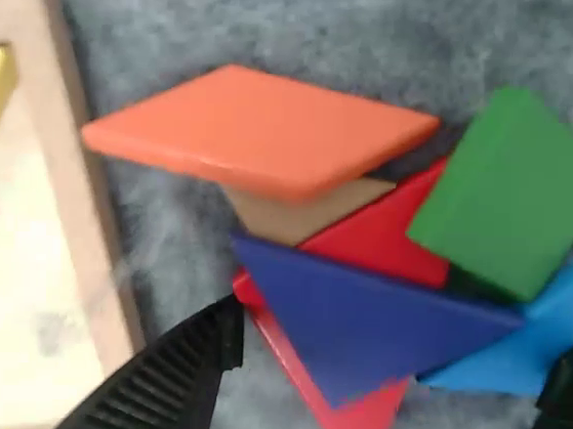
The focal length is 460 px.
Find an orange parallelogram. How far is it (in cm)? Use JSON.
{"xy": [256, 131], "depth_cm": 9.7}
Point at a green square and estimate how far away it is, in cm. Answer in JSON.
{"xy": [506, 192], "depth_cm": 9.7}
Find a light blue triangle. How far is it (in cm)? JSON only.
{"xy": [510, 346], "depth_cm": 10.8}
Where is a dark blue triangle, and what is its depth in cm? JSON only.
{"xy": [368, 319], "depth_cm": 10.6}
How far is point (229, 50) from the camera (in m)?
0.108
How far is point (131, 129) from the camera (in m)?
0.098
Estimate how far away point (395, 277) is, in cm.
10.7
